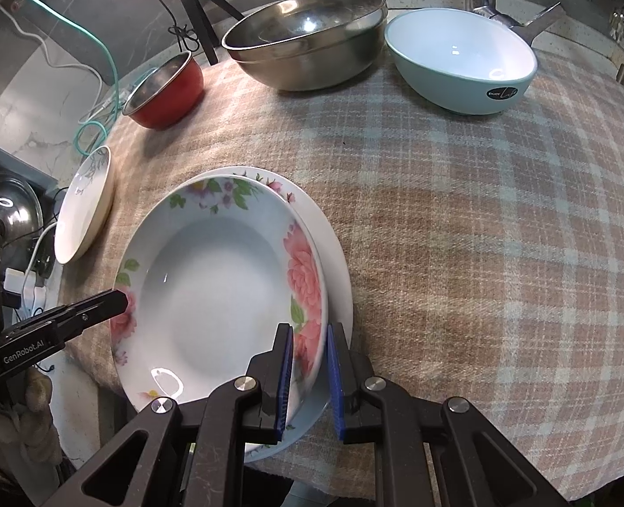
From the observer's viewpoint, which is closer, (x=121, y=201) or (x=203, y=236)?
(x=203, y=236)

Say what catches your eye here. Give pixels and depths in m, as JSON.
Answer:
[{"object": "teal bowl", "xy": [460, 60], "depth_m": 0.147}, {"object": "white leaf-pattern plate", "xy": [85, 206], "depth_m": 0.312}, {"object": "deep floral plate", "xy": [217, 289], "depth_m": 0.178}, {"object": "flat floral plate", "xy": [332, 263], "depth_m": 0.135}, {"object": "red pot", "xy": [165, 91], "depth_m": 0.220}, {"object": "steel bowl", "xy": [306, 38], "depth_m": 0.137}]

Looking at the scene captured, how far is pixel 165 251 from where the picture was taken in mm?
190

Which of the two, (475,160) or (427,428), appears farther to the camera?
(475,160)

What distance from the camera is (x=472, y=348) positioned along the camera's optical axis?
0.130m

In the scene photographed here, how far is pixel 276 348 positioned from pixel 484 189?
0.159 meters

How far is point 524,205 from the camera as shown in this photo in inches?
5.48

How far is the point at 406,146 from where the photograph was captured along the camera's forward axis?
0.175m

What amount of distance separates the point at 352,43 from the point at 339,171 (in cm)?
9.8

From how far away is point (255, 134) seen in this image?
0.220 meters

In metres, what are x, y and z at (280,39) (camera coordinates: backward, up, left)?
(-0.203, 0.208, 0.030)

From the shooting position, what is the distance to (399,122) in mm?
182

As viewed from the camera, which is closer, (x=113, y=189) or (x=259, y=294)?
(x=259, y=294)

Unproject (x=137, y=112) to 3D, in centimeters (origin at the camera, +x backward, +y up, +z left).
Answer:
(-22.6, 15.9, 19.2)

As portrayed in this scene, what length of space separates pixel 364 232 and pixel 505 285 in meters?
0.096

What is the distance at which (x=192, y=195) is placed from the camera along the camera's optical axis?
17.6 centimetres

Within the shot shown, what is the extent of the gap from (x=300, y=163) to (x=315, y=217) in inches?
2.70

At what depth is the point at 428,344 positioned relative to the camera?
0.138 metres
